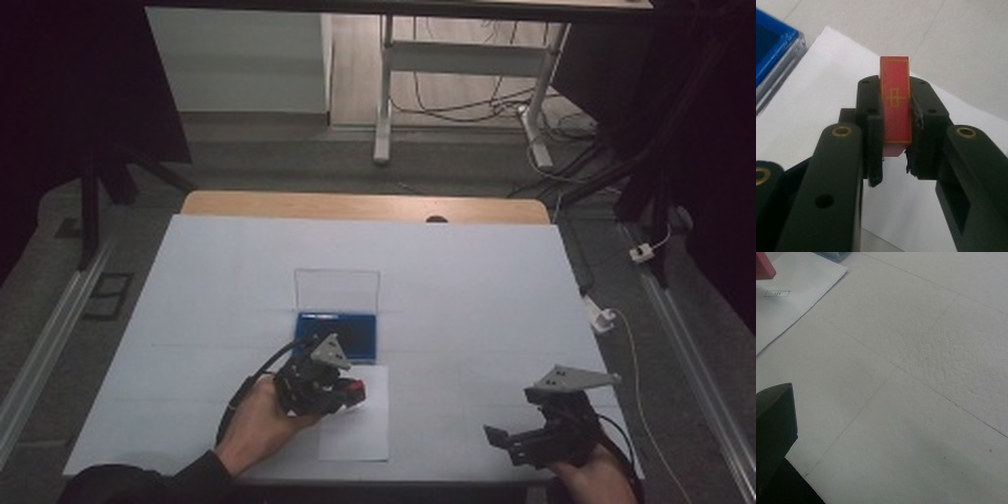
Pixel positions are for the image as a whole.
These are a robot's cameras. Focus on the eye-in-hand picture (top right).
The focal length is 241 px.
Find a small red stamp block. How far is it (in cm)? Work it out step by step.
Pixel: (894, 105)
Endpoints: (894, 56), (897, 154)
Size in pixels = √((897 − 894)² + (154 − 56)²) = 98 px
True size ≈ 4.3 cm
Depth = focal length × true size / size in pixels = 241 × 4.3 / 98 = 10.6 cm
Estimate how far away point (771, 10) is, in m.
0.168
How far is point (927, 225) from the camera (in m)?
0.137
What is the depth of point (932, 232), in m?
0.136
